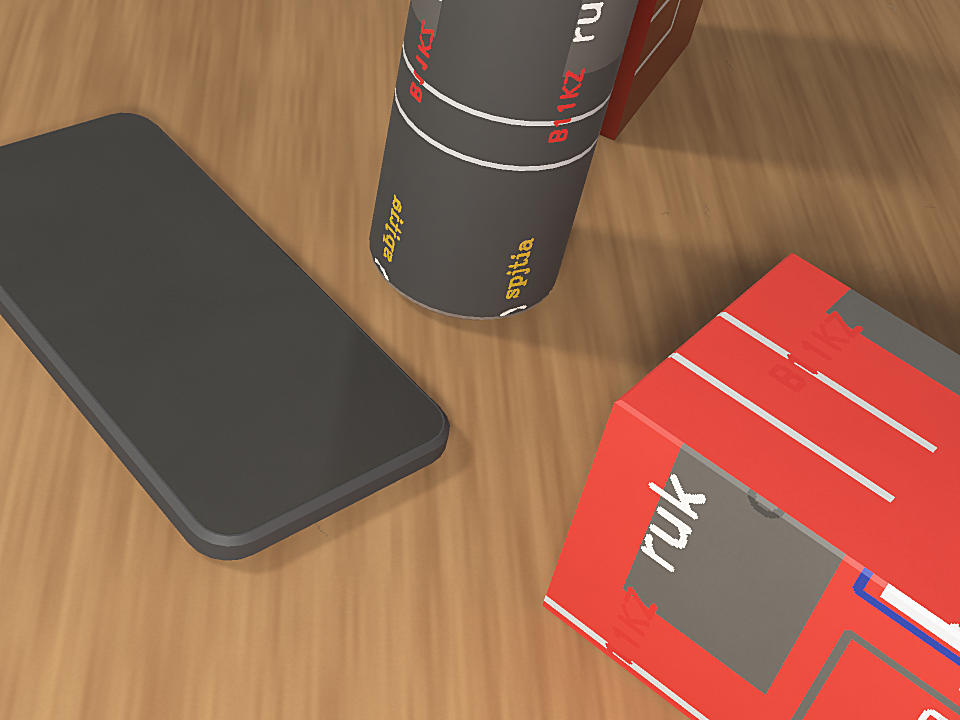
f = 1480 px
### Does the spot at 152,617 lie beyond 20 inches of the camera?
No.

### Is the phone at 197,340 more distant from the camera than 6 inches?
Yes.

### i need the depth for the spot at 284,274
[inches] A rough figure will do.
15

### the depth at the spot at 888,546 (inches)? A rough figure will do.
11

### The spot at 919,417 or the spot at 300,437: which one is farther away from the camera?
spot at 300,437

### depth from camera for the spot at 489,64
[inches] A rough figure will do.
13

